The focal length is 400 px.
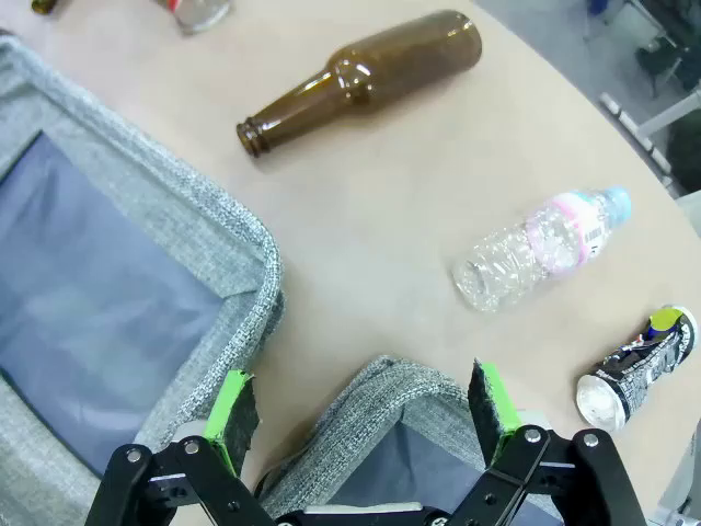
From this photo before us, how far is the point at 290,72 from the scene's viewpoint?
279 mm

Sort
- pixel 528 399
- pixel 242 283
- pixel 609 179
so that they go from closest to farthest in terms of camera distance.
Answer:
1. pixel 242 283
2. pixel 528 399
3. pixel 609 179

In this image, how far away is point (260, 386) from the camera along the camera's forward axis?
0.247 meters

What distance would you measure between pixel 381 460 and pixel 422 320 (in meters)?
0.100

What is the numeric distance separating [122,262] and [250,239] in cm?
12.5

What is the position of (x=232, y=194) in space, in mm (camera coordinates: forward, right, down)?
(261, -81, -52)

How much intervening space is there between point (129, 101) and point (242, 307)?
18.9cm

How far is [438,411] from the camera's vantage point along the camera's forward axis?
0.245 m

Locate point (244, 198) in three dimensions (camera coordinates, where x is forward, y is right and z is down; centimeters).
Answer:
(26.2, -7.3, -4.9)

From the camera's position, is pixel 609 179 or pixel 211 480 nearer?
pixel 211 480

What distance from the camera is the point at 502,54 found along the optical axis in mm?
314

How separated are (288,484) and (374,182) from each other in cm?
20.3

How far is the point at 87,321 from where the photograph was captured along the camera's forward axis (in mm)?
228

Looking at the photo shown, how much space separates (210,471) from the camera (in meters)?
0.080

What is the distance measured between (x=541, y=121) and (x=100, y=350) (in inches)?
15.62

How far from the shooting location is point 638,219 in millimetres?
316

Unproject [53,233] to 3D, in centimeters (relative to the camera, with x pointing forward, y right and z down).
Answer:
(23.0, -21.7, -2.7)

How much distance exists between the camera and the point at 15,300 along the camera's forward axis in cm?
21.9

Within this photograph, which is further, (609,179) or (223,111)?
(609,179)

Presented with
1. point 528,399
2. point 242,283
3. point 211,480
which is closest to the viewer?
point 211,480

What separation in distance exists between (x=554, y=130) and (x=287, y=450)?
0.341m

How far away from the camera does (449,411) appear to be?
0.244 meters
